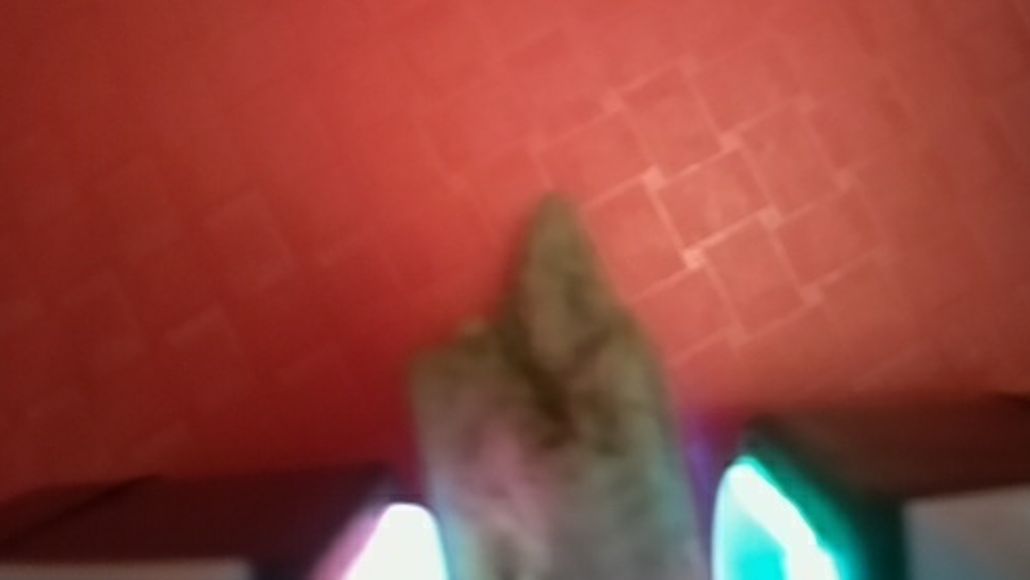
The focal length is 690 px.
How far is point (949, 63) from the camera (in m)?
0.062
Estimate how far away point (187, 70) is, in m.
0.061
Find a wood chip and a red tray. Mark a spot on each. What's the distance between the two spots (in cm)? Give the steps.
Wood chip: at (560, 491), depth ≈ 6.1 cm
Red tray: at (815, 28), depth ≈ 6.1 cm
Offset in the image plane ≈ 4.7 cm
Depth offset = 6.1 − 6.1 = 0.0 cm
Total distance = √(offset in the image plane² + depth offset²) = √(4.7² + 0.0²) = 4.7 cm
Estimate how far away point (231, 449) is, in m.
0.061
